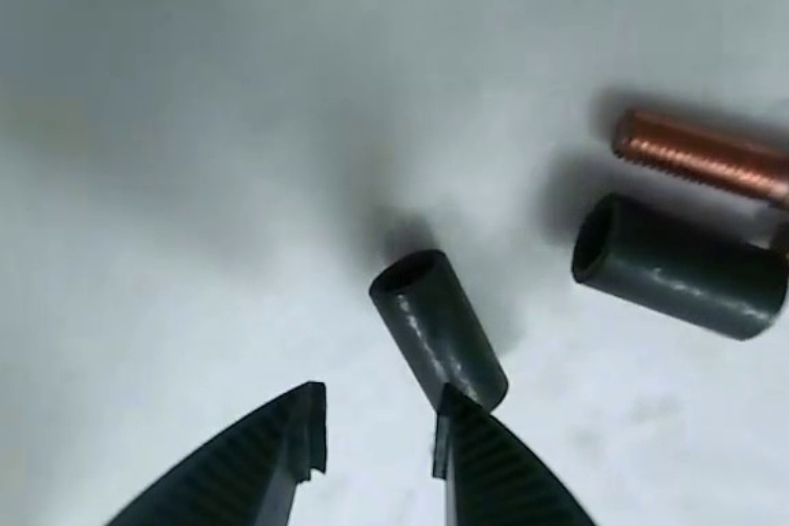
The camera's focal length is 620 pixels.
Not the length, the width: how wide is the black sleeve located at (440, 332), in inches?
0.7
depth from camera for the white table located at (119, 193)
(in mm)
137
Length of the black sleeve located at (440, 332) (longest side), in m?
0.033
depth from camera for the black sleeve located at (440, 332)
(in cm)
12.5
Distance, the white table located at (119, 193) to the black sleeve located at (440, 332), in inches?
3.0
